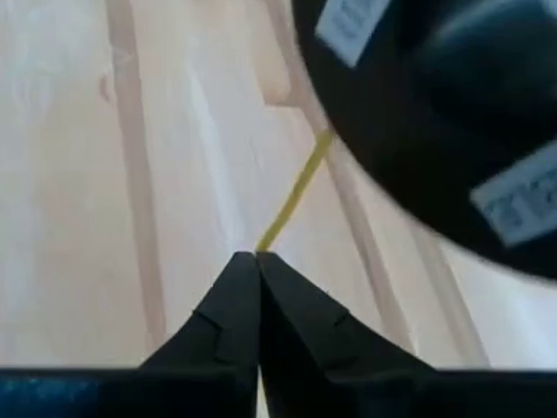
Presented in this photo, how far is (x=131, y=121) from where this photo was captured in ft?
0.776

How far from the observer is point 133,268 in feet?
0.666

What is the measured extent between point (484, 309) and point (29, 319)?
23.6cm

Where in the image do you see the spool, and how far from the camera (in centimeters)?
(487, 101), 6.8 centimeters

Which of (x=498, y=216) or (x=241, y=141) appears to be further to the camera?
(x=241, y=141)

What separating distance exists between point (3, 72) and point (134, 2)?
9.6cm

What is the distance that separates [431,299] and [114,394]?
0.827ft

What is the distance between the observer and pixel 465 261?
28.9 centimetres

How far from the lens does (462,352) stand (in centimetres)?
25.8

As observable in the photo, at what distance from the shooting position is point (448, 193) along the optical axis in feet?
0.252

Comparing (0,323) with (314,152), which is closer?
(0,323)

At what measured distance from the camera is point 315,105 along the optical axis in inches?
11.72

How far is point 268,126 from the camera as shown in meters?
0.274

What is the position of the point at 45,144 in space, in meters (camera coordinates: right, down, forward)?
(-0.112, -0.031, 0.211)

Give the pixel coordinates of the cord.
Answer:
[292,208]

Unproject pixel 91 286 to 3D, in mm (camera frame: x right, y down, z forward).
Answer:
(-80, 33, 192)

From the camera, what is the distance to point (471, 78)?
0.224 feet

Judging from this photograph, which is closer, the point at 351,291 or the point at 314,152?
the point at 351,291

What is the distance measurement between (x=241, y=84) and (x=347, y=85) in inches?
8.09
